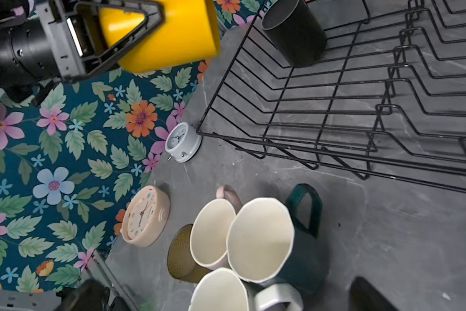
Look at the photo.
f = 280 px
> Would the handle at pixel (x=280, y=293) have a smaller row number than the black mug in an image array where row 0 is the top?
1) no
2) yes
1
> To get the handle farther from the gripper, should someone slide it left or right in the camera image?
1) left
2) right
2
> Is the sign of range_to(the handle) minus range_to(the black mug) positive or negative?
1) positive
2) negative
2
